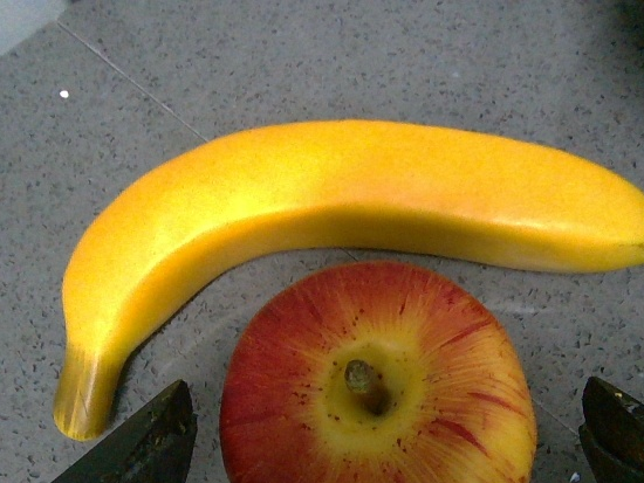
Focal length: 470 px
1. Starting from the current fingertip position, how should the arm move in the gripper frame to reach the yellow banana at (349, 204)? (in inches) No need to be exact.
0 inches left, 1 inch up and 2 inches forward from the fingertips.
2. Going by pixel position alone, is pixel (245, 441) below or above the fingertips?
In the shot, pixel (245, 441) is below the fingertips.
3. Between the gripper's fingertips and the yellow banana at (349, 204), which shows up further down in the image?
In the image, the gripper's fingertips appear further down.
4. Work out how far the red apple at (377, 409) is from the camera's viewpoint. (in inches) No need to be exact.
3 inches or so.
